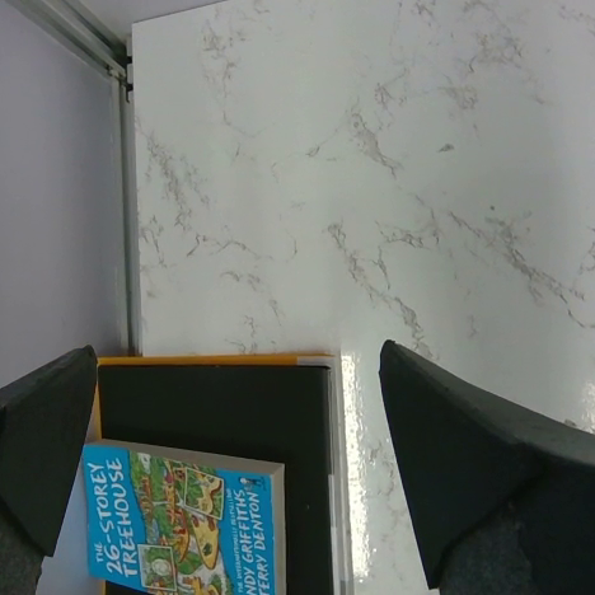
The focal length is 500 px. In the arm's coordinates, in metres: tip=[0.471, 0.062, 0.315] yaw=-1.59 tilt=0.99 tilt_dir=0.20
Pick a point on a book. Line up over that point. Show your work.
Book: pixel (184, 521)
Spot straight below the gripper: (350, 337)
Gap right in the image ≈ -0.142 m
Gap up in the image ≈ -0.160 m
Image right, in the arm's axes = (cos(yaw), sin(yaw)) = (cos(-1.59), sin(-1.59)) = (-0.019, -1.000)
Image up, in the arm's axes = (-sin(yaw), cos(yaw)) = (1.000, -0.019)
Move = gap right × image right + gap up × image up = -0.142 × (-0.019, -1.000) + (-0.160) × (1.000, -0.019) = (-0.157, 0.145) m
Target = tip + move = (0.471, 0.062) + (-0.157, 0.145) = (0.314, 0.207) m
Distance to move = √((-0.157)² + 0.145²) = 0.214 m
Already lined up (within 0.02 m)? 0.214 ≥ 0.02, so no
